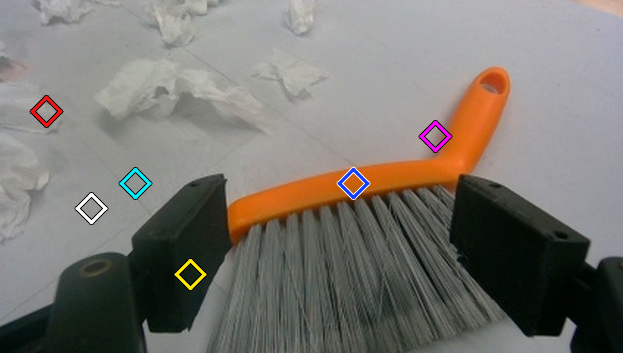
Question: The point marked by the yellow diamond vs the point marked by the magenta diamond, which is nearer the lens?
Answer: point marked by the yellow diamond

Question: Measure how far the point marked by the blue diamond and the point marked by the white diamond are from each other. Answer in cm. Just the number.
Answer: 12.7

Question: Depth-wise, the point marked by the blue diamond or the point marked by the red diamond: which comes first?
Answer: point marked by the blue diamond

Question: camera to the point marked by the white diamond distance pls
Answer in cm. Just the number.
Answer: 15.4

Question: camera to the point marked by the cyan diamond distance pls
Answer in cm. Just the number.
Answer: 16.3

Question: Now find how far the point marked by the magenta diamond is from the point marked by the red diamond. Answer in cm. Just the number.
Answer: 22.9

